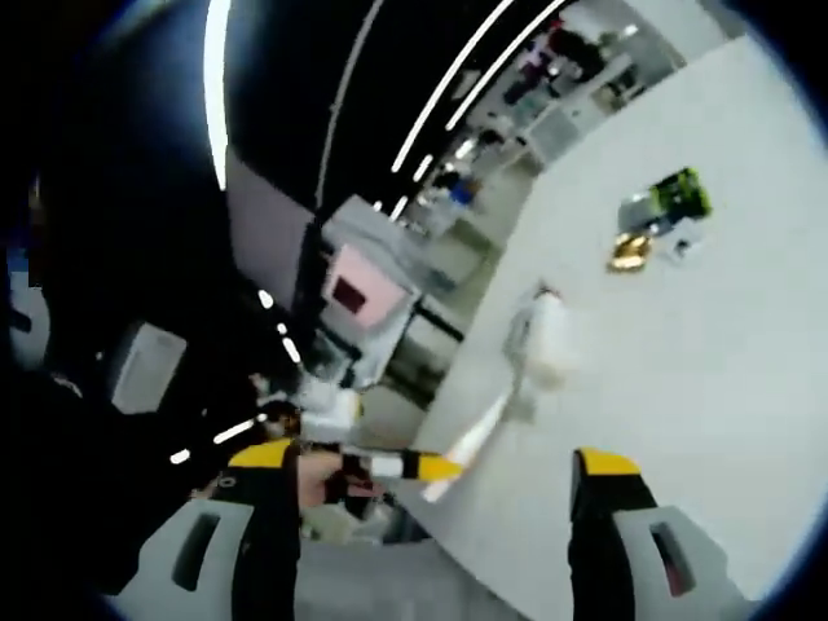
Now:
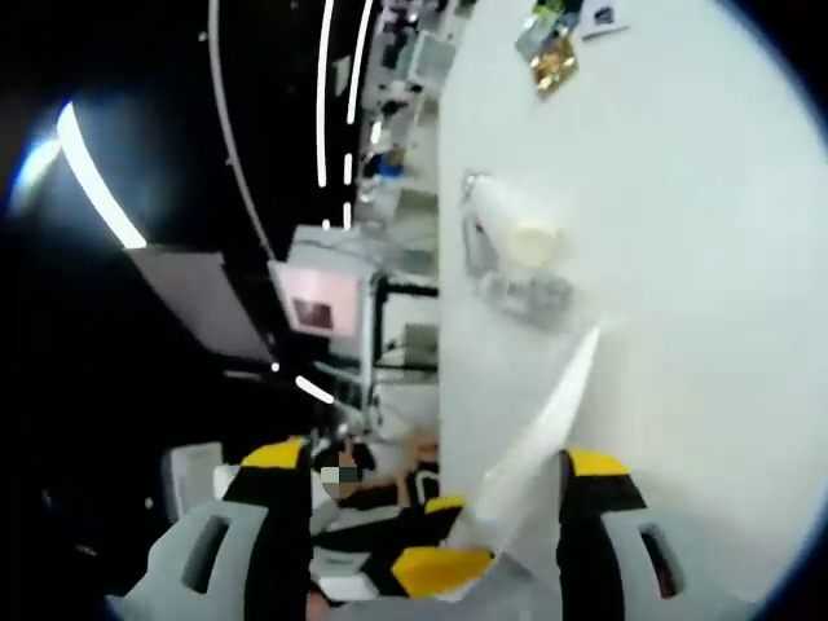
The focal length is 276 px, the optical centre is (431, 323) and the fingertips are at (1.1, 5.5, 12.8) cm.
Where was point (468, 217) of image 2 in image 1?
[524, 313]
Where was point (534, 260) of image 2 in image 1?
[551, 378]
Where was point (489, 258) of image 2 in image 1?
[523, 353]
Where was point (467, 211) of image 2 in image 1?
[526, 307]
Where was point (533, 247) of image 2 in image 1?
[555, 371]
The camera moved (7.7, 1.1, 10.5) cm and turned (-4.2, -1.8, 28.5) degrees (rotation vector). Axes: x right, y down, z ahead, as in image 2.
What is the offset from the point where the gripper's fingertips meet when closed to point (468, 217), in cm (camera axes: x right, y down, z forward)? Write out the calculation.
Same point in image 1: (524, 313)
Lens distortion: small
With the camera's turn undone = (524, 313) rotated by (4.2, 1.8, -28.5) degrees = (513, 247)
Shift in x = 513 − 468 = 45 px
Pixels from centre = 513 − 431 = 82 px
Depth = (focal length × move right − pixels from centre × move ahead) / shift = (276 × 7.7 − 82 × 10.5) / 45 = (2125.2 − 861) / 45 = 1264.2 / 45 = 28.1 cm
Right of the camera ≈ 4.1 cm
Down from the camera ≈ -11.5 cm
From the fingertips = (right, down, depth) − fingertips = (4.1, -11.5, 28.1) − (1.1, 5.5, 12.8) = (3.0, -17.0, 15.3) cm
Between the fingers? no
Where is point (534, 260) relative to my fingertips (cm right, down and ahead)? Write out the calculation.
Same point in image 1: (551, 378)
Lens distortion: too large to triangulate
Depth by eye ≈ 17.1 cm
Right of the camera ≈ 6.9 cm
Down from the camera ≈ -4.2 cm
From the fingertips = (right, down, depth) − fingertips = (6.9, -4.2, 17.1) − (1.1, 5.5, 12.8) = (5.8, -9.7, 4.3) cm
Between the fingers? no
